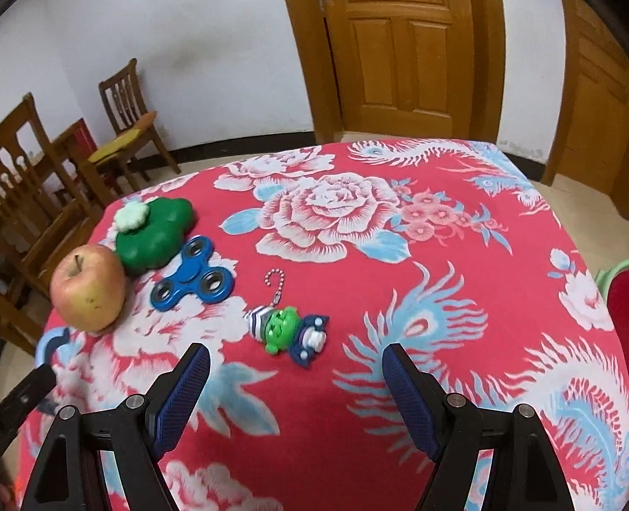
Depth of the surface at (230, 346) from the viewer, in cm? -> 14.8cm
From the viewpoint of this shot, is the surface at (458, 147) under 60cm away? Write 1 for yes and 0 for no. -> 1
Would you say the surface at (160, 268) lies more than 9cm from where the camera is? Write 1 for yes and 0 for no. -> 1
